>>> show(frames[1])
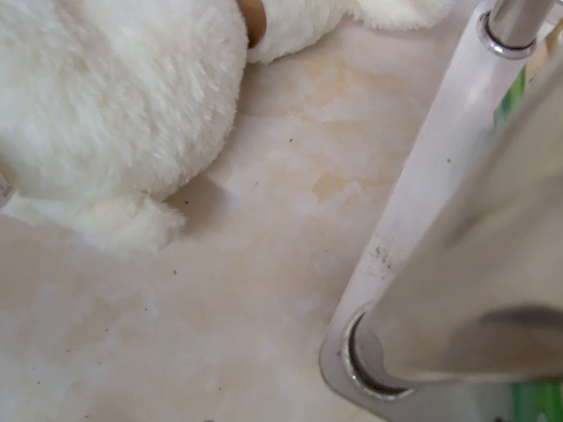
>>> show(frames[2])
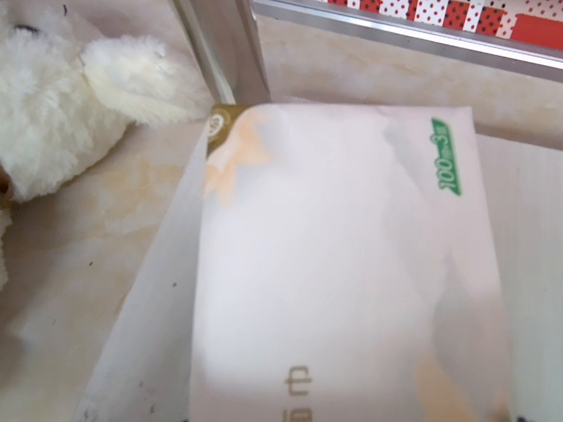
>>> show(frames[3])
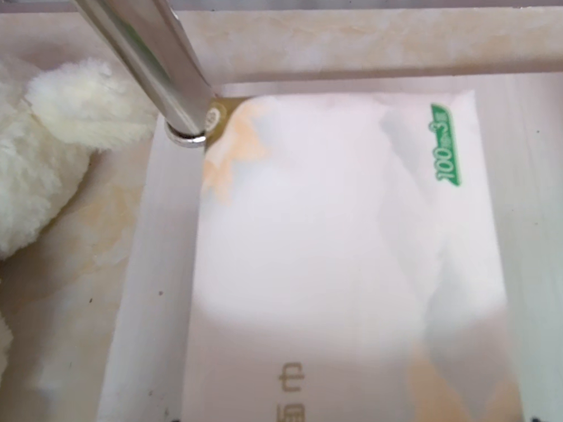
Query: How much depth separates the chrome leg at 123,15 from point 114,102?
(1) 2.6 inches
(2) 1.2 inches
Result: (1) 2.6 inches
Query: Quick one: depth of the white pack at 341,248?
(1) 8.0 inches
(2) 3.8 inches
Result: (2) 3.8 inches
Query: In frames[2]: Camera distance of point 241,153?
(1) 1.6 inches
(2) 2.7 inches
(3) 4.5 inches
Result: (3) 4.5 inches
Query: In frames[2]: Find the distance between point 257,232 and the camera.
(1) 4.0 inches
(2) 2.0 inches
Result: (1) 4.0 inches
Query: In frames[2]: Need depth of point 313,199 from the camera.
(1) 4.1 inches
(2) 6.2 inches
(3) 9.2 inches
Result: (1) 4.1 inches
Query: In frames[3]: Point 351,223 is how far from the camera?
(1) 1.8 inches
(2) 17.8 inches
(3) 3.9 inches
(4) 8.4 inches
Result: (3) 3.9 inches
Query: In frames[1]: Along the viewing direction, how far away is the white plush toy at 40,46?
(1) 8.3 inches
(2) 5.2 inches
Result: (2) 5.2 inches
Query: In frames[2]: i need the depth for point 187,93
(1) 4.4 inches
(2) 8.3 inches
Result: (2) 8.3 inches
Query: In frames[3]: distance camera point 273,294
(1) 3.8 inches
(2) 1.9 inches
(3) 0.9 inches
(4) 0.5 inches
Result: (1) 3.8 inches
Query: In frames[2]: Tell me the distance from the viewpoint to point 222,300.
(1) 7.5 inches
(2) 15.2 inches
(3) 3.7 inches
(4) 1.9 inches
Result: (3) 3.7 inches
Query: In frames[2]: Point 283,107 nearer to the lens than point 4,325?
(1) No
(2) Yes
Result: (2) Yes
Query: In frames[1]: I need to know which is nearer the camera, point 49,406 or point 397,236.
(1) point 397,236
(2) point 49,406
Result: (1) point 397,236
